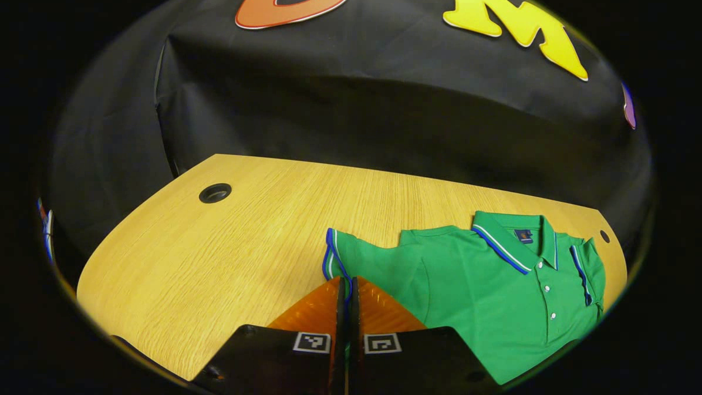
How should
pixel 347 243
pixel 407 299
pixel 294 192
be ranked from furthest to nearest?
pixel 294 192
pixel 347 243
pixel 407 299

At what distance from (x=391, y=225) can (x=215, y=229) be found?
261 millimetres

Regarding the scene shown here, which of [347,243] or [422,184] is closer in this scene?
[347,243]

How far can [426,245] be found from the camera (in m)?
0.20

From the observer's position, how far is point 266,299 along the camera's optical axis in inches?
5.83

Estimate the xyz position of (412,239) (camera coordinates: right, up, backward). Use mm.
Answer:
(74, -58, -212)

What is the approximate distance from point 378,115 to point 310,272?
1.227 feet

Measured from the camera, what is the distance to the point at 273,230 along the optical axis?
0.777 feet

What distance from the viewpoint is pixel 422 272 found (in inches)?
6.48

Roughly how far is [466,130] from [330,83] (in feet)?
1.11

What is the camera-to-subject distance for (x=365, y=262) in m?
0.18

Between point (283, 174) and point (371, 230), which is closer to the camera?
point (371, 230)

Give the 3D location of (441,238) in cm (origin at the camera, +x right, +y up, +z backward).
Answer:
(11.1, -5.8, -20.9)

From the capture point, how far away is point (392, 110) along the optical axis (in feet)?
1.21

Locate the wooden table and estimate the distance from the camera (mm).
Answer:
(216, 266), 176 mm

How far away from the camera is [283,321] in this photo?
66 mm

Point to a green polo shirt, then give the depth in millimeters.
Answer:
(486, 289), 135 millimeters

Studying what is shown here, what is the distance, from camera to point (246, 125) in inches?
17.47

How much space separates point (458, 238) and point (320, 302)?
197 millimetres
